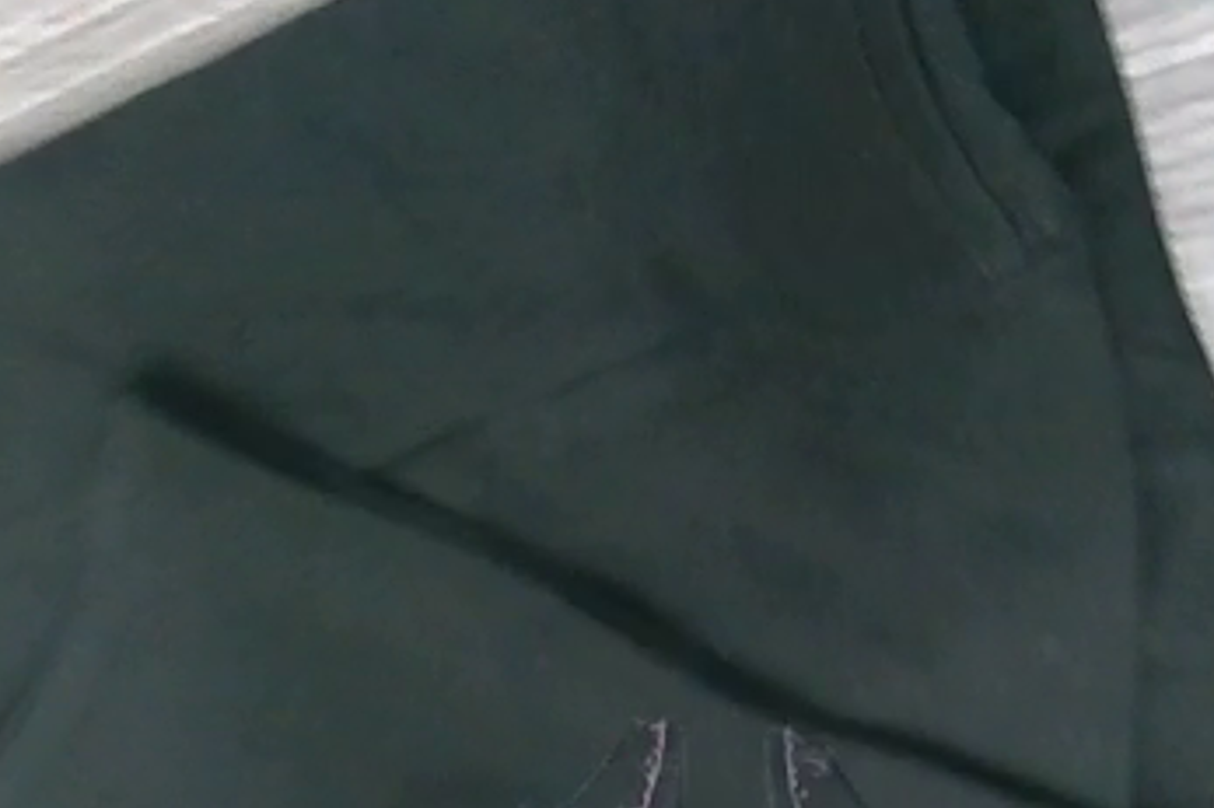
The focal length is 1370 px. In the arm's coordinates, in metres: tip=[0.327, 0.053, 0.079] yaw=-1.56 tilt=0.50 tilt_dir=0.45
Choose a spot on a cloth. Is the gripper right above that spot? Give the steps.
Cloth: pixel (652, 313)
Going straight down, the gripper lands at: (814, 565)
Gap right in the picture ≈ -0.023 m
Gap up in the picture ≈ 0.035 m
Picture right, in the arm's axes = (cos(yaw), sin(yaw)) = (cos(-1.56), sin(-1.56)) = (0.011, -1.000)
Picture up, in the arm's axes = (-sin(yaw), cos(yaw)) = (1.000, 0.011)
Move = gap right * picture right + gap up * picture up = -0.023 * (0.011, -1.000) + 0.035 * (1.000, 0.011) = (0.035, 0.023) m
New position = tip + move = (0.327, 0.053) + (0.035, 0.023) = (0.362, 0.076) m
Distance to move = sqrt(0.035^2 + 0.023^2) = 0.042 m
Lined up (within 0.02 m)? 0.042 >= 0.02, so no
